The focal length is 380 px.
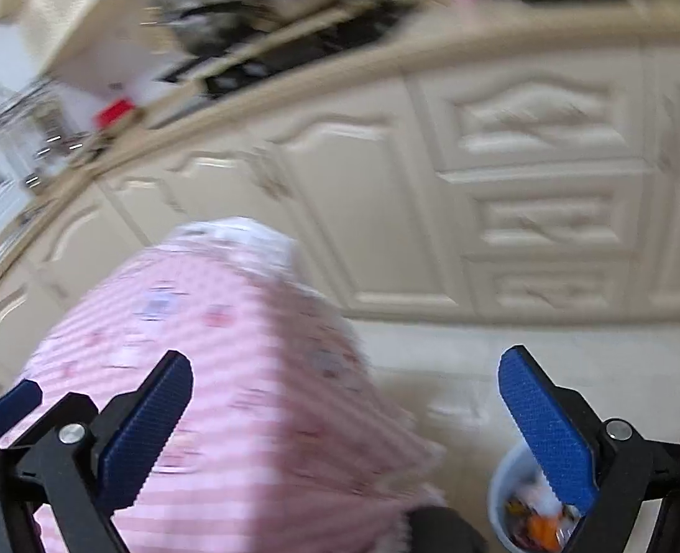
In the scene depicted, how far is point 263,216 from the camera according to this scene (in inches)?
39.93

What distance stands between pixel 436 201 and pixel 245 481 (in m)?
0.656

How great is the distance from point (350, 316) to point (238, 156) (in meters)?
0.626

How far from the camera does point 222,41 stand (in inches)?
35.88

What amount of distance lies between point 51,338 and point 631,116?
1030 mm

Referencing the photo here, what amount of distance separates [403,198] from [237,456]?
64.3 cm

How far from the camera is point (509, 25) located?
0.452 meters

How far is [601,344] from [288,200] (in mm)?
912

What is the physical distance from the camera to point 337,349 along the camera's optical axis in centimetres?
46.2

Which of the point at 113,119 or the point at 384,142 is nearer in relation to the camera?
the point at 384,142

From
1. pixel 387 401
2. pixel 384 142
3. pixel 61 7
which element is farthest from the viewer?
pixel 61 7

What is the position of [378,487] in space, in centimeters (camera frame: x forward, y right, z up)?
(36.9, 4.0, -22.8)

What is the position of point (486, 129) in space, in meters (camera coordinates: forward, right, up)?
(0.592, 0.252, 0.248)

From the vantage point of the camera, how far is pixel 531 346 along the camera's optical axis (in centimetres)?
95.2

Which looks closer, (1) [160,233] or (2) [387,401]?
(2) [387,401]

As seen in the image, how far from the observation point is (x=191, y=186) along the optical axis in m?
1.026

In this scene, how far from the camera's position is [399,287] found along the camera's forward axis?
102.6 cm

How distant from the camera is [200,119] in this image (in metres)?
0.815

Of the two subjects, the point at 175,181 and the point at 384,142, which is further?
the point at 175,181

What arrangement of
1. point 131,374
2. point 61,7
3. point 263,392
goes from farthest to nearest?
point 61,7
point 131,374
point 263,392

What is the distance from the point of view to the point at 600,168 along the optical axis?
545 millimetres

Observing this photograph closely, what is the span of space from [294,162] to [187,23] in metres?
0.561

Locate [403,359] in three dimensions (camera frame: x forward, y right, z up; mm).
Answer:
(1101, 185, -244)
